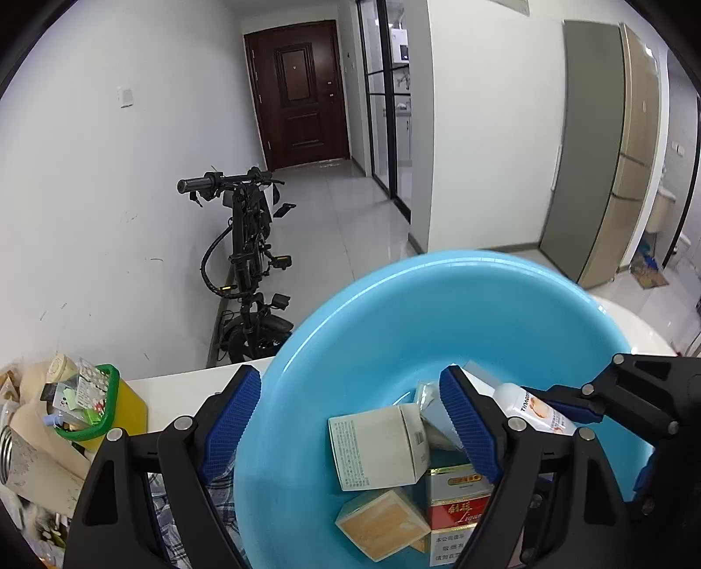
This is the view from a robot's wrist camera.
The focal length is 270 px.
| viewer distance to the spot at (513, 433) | 7 cm. |
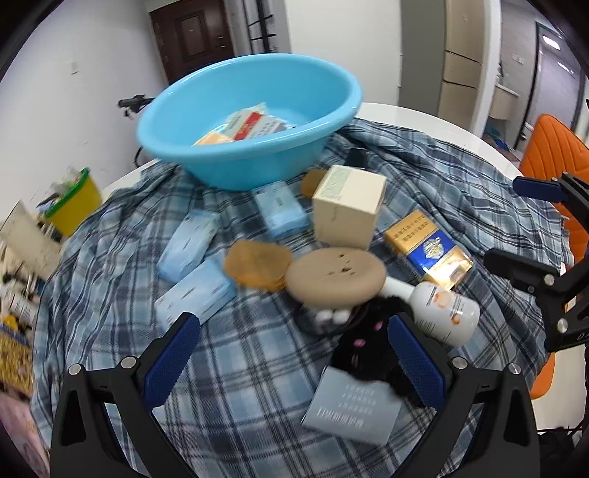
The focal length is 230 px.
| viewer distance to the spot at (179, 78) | 275 cm. |
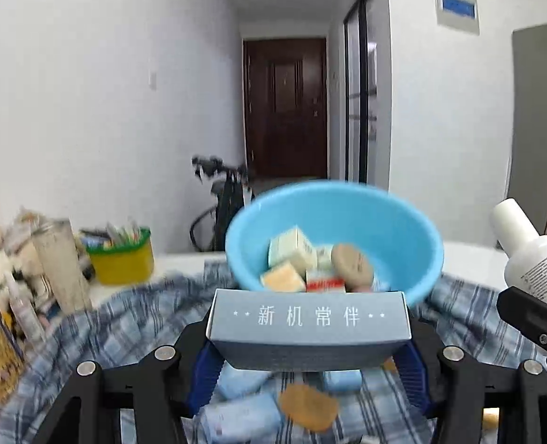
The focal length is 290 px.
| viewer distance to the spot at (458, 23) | 118 cm. |
